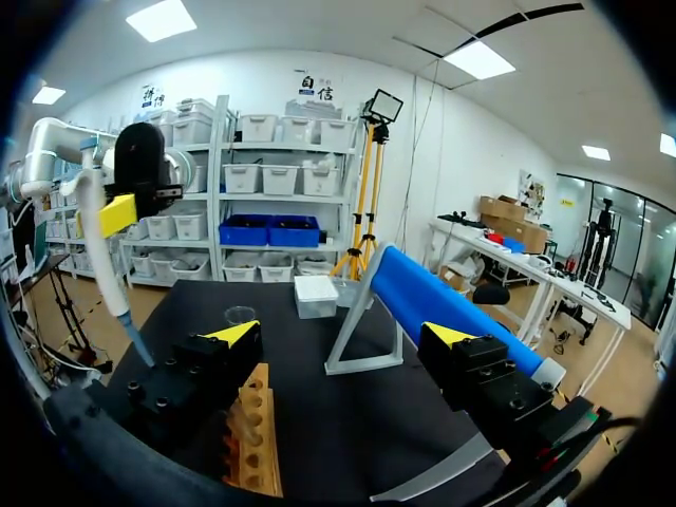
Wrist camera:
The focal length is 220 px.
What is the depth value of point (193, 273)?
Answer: 1.57 meters
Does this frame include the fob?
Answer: no
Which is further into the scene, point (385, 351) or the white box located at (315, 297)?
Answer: the white box located at (315, 297)
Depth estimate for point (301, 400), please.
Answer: 0.32 meters
